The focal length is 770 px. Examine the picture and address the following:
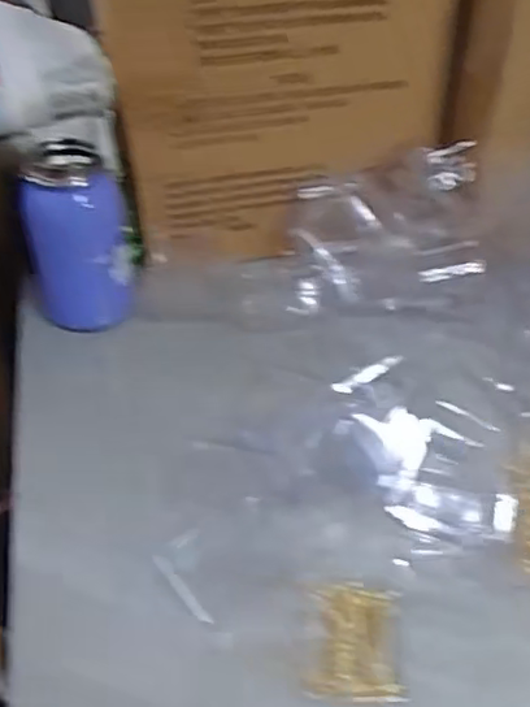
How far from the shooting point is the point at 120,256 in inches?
24.78

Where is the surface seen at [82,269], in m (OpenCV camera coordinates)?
(-0.145, -0.067, 0.631)

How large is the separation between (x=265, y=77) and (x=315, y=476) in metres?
0.328

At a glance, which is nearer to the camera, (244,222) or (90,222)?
(90,222)

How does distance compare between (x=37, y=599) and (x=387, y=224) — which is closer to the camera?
(x=37, y=599)

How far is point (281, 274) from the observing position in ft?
2.343

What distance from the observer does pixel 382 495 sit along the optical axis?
51.6 cm

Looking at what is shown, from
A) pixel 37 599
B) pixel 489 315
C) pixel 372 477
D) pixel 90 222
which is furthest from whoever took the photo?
pixel 489 315

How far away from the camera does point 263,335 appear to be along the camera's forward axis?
663 mm

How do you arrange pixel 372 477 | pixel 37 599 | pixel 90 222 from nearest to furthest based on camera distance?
1. pixel 37 599
2. pixel 372 477
3. pixel 90 222

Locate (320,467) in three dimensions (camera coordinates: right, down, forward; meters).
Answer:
(0.039, 0.080, 0.543)

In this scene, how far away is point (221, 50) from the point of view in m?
0.616

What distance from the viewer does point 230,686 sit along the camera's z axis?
0.424 meters

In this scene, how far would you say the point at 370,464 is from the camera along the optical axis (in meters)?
0.538

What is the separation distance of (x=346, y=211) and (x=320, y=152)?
0.197ft

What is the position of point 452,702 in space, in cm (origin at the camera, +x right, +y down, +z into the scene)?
(10.3, 19.1, 41.4)

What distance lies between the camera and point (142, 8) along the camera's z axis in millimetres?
599

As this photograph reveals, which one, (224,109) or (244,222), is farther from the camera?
(244,222)

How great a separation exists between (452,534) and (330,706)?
135mm

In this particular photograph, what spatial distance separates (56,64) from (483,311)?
41.2 cm

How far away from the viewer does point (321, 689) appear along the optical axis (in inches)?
16.57

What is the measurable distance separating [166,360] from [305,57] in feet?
0.889

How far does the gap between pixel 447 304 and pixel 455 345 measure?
0.127 ft
